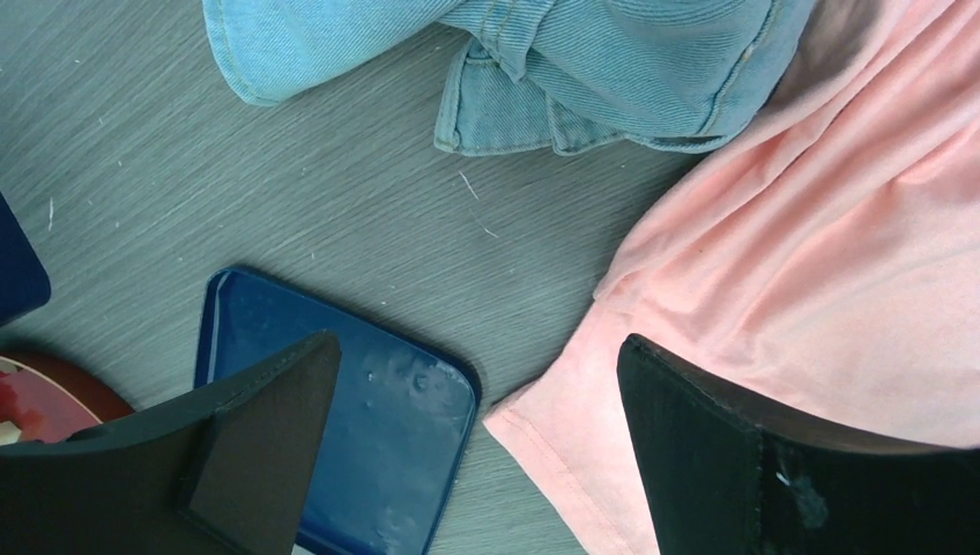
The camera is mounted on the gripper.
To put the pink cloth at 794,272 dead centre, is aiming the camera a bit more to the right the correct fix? Yes.
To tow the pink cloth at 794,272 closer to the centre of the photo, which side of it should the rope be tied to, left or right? Left.
